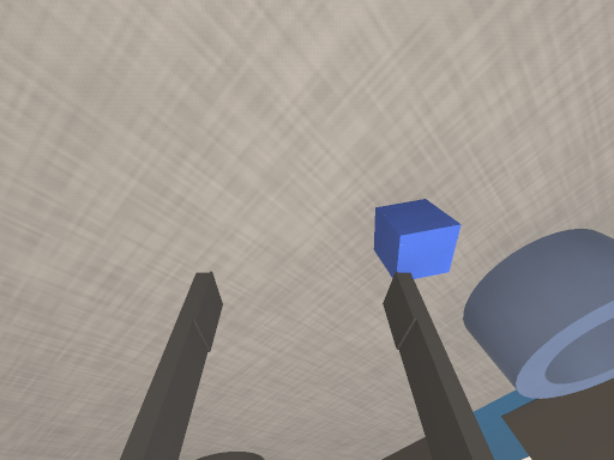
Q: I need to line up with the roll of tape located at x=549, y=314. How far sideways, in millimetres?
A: right by 134mm
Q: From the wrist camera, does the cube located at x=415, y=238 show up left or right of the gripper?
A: right
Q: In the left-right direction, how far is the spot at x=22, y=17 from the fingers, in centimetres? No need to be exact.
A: left by 8cm
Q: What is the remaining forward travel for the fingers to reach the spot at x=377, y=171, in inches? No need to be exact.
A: about 2in
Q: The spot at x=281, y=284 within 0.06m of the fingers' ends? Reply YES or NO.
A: YES
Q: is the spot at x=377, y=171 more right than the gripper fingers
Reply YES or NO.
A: YES
